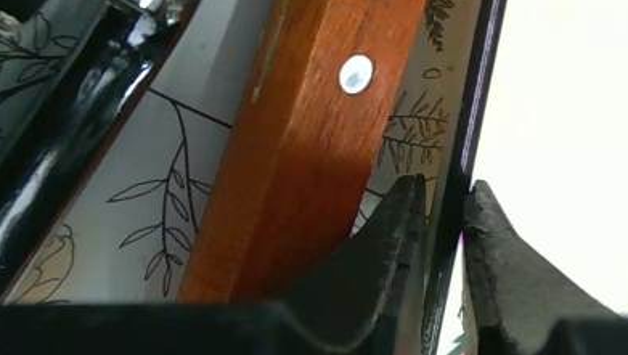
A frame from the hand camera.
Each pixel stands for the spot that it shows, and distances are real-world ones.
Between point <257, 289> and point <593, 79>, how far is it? approximately 0.112 metres
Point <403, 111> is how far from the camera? approximately 0.140 metres
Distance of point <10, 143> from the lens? approximately 0.105 metres
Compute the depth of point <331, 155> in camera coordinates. approximately 0.118 metres
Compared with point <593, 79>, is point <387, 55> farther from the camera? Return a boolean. false
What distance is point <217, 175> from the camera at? approximately 0.122 metres
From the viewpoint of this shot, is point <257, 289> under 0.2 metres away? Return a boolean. true
